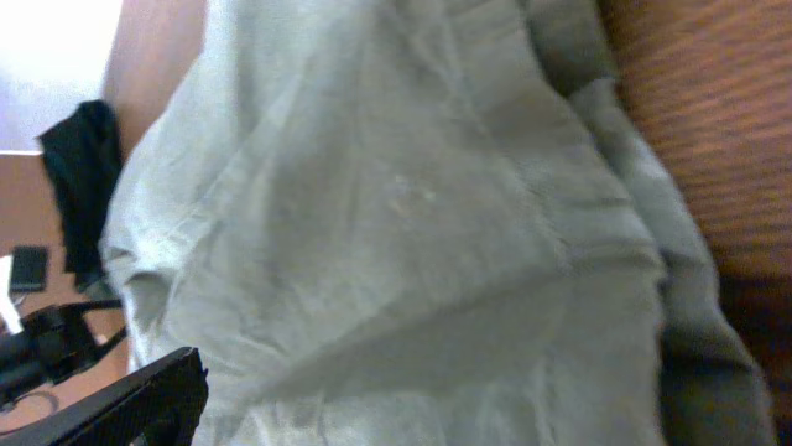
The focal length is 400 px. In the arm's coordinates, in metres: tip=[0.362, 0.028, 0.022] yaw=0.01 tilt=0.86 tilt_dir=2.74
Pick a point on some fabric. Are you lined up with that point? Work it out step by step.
Fabric: pixel (402, 231)
Going straight down, the gripper lands at: (463, 337)
Offset right in the image ≈ -0.029 m
Offset up in the image ≈ 0.027 m
Image right, in the arm's axes = (cos(yaw), sin(yaw)) = (cos(0.01), sin(0.01)) = (1.000, 0.010)
Image up, in the arm's axes = (-sin(yaw), cos(yaw)) = (-0.010, 1.000)
Move = offset right * image right + offset up * image up = -0.029 * (1.000, 0.010) + 0.027 * (-0.010, 1.000) = (-0.029, 0.027) m
Goal = tip + move = (0.362, 0.028) + (-0.029, 0.027) = (0.333, 0.055) m
Distance to move = sqrt((-0.029)^2 + 0.027^2) = 0.040 m
Lined up (within 0.02 m)? 0.040 >= 0.02, so no
